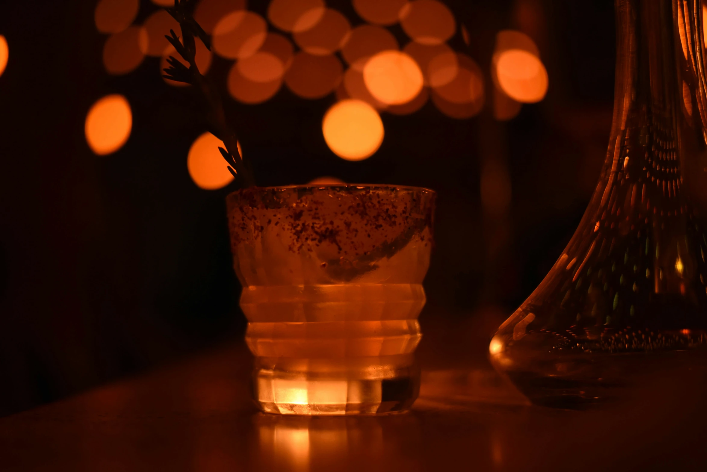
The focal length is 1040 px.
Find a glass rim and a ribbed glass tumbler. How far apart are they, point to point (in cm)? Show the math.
Glass rim: at (340, 187), depth ≈ 42.9 cm
Ribbed glass tumbler: at (333, 293), depth ≈ 43.0 cm
Gap across the image ≈ 4.4 cm
Depth gap = 43.0 - 42.9 = 0.1 cm
Straight-line distance = √(gap across the image² + depth gap²) = √(4.4² + 0.1²) = 4.4 cm
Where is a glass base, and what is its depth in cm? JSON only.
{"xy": [336, 384], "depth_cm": 42.6}
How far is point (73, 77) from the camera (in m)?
0.623
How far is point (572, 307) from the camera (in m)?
0.447
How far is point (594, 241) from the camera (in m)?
0.460
